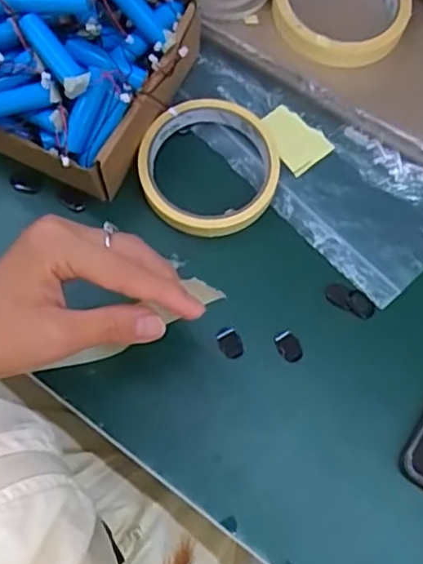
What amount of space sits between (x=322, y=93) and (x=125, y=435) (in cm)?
26.6

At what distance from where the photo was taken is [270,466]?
383mm

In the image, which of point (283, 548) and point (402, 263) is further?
point (402, 263)

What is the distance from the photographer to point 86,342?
0.301m

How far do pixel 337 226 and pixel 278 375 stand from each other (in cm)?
10.8

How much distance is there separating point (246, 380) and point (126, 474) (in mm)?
146

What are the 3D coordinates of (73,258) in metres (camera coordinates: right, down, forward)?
(-0.062, -0.011, 0.293)

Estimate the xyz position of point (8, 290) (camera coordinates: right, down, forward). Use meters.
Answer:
(-0.093, 0.004, 0.297)

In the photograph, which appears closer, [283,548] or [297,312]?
[283,548]

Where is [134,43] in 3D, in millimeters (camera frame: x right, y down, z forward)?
(-47, -145, 392)

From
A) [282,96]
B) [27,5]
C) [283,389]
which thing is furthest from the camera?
[282,96]

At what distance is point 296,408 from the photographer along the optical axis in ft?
1.298

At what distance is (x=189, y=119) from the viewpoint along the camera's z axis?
0.437 m

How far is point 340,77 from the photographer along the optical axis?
17.46 inches

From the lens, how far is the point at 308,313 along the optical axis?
413mm

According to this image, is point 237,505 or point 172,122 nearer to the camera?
point 237,505

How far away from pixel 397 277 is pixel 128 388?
185mm

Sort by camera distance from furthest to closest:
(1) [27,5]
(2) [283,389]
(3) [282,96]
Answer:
(3) [282,96]
(2) [283,389]
(1) [27,5]

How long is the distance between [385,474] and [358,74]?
26.9 cm

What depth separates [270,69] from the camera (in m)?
0.448

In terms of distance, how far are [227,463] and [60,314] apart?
0.487 ft

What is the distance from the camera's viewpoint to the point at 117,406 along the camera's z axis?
39.1cm

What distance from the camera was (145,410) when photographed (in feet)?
1.286
